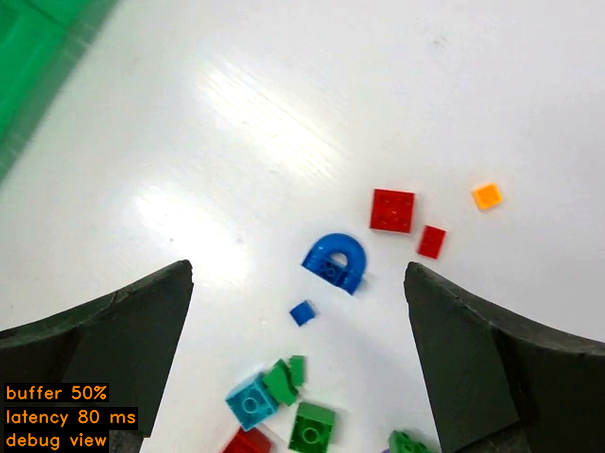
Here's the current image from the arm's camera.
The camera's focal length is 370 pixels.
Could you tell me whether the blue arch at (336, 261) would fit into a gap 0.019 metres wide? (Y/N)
N
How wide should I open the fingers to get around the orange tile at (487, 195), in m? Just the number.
0.020
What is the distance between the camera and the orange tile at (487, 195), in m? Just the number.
0.289
